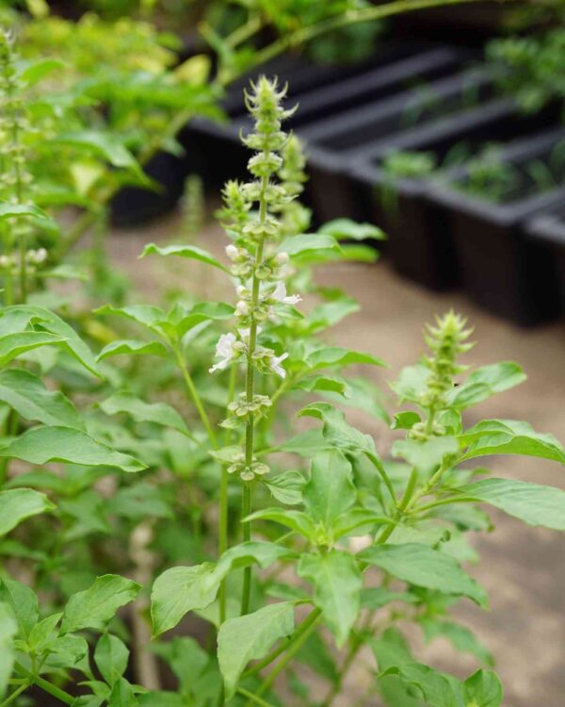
Estimate the camera's range to the green stem @ (252, 391).
Answer: About 36.2 cm.
What's the as-the-crow-flies distance from the tiny white petal @ (223, 352) to the green stem @ (252, 391)?
Answer: My estimate is 1.3 cm.
How far from the camera would you say the green leaf @ (203, 582) is?
Answer: About 32.0 cm from the camera.
Distance of point (254, 305) from the lens?
Answer: Maybe 35.1 cm.
